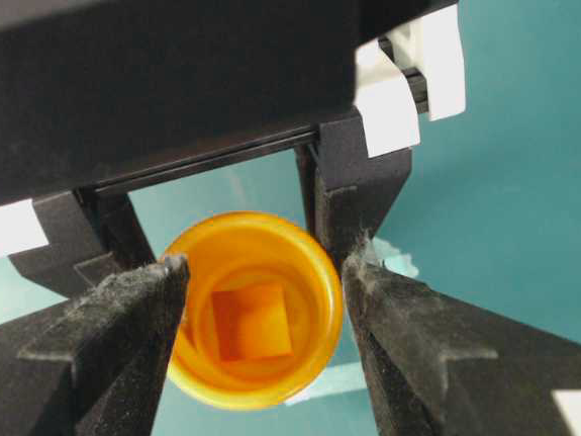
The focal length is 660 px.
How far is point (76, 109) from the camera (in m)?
0.072
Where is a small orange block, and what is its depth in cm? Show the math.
Position in the image: (252, 326)
Edge pixels: (246, 288), (257, 358)
Size in the image = sqrt((257 - 246)^2 + (358 - 288)^2) = 71 px
Physical size ≈ 2.2 cm
Distance from the camera = focal length * physical size / size in the image = 660 * 2.2 / 71 = 20.5 cm
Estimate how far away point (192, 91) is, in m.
0.073
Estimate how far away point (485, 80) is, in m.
0.325
